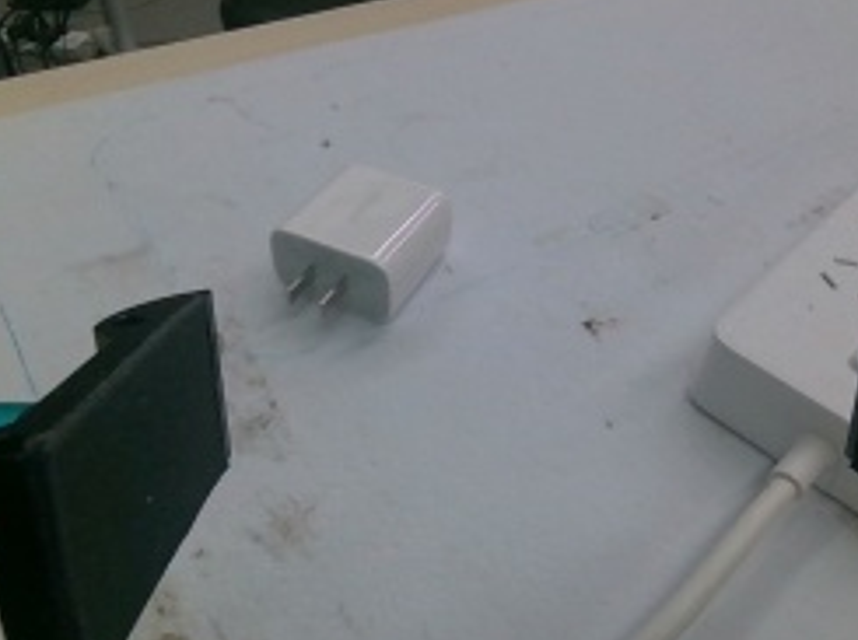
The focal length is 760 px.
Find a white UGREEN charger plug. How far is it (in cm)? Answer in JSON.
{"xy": [362, 243], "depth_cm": 25.3}
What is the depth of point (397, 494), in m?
0.217
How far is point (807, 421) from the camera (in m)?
0.217
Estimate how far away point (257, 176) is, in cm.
32.5
